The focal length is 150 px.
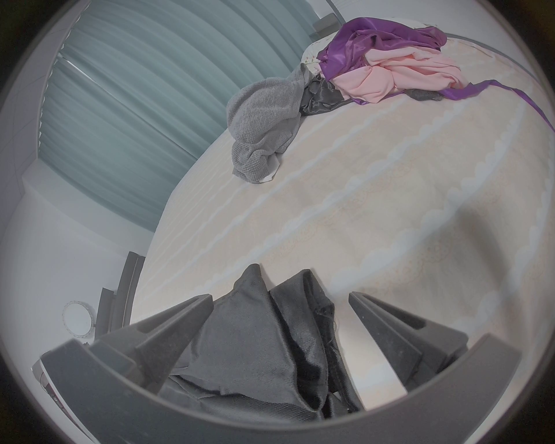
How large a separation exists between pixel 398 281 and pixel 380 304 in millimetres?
37

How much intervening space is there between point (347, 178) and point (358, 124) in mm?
103

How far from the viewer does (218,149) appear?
2.195 ft

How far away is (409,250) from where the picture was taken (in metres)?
0.088

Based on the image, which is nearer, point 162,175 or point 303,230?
point 303,230

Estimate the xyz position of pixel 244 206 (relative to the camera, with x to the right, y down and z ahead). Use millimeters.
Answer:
(-54, -26, 249)

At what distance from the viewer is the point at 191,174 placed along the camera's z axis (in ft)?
2.927

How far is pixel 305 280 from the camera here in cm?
12.2

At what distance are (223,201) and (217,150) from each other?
0.509m

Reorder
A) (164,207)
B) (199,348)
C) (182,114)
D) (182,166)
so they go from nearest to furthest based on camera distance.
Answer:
(199,348) → (182,114) → (182,166) → (164,207)

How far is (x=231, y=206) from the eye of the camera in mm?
282

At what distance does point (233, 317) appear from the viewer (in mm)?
151

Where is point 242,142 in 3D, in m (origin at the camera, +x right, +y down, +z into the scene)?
(-0.054, -0.126, 0.219)

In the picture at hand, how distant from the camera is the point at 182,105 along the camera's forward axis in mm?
958

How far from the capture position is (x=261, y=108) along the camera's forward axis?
0.230 m

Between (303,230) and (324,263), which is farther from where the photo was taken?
(303,230)

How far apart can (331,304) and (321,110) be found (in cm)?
31.8

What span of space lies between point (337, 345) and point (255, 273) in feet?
0.338

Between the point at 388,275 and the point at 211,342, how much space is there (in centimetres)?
21.3

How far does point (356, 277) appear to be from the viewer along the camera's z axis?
10.4 cm

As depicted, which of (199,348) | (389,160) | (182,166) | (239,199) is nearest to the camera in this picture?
(389,160)

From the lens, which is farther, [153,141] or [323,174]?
[153,141]

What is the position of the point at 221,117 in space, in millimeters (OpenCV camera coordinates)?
(-491, -930, 1121)
